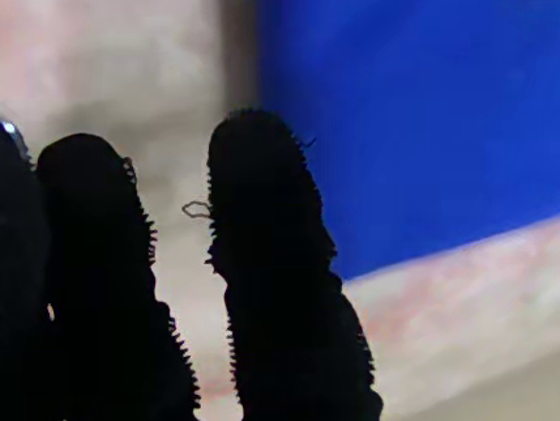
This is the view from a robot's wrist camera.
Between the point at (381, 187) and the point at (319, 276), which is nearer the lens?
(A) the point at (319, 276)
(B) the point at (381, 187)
A

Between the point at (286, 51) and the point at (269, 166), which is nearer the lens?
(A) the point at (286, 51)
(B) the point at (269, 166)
B

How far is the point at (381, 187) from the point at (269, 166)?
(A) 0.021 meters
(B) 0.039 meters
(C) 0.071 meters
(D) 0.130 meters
D

